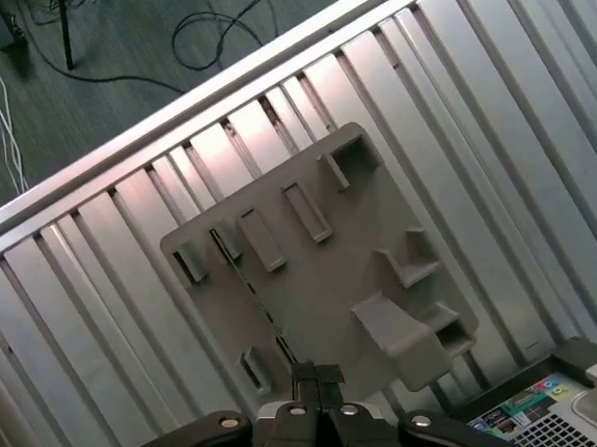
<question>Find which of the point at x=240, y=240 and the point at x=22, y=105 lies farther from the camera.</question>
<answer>the point at x=22, y=105</answer>
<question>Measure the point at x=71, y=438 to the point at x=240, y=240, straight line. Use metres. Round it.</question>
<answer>0.24 m</answer>
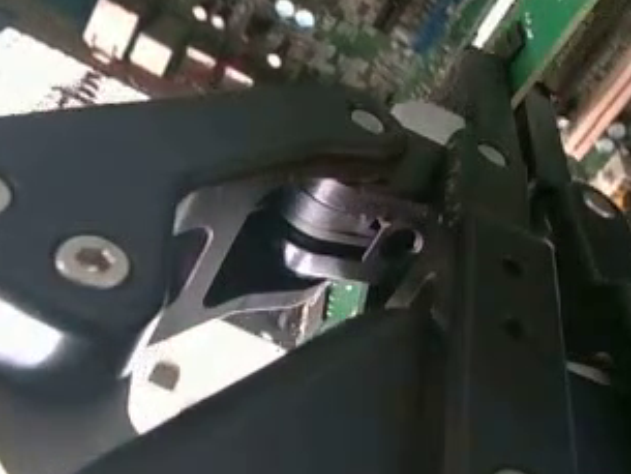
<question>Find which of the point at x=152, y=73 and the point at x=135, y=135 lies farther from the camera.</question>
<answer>the point at x=152, y=73</answer>
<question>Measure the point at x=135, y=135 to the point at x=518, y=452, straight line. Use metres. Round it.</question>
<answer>0.05 m</answer>
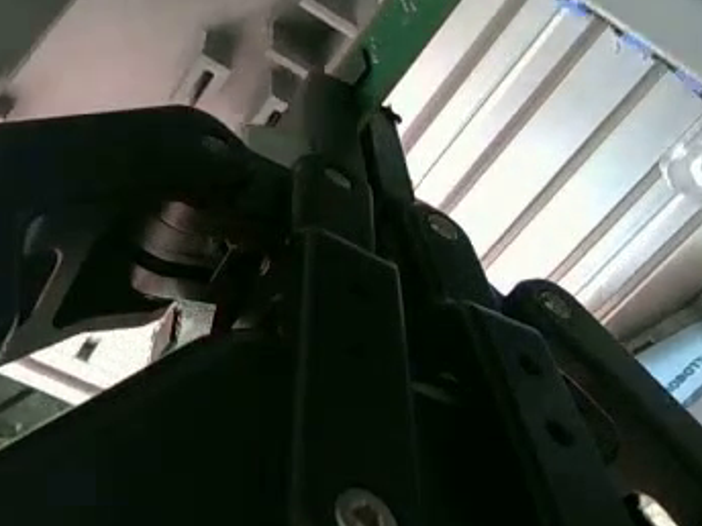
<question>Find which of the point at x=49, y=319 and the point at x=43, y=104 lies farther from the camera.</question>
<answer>the point at x=43, y=104</answer>
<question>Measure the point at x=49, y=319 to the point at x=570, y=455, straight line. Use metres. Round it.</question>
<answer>0.06 m</answer>
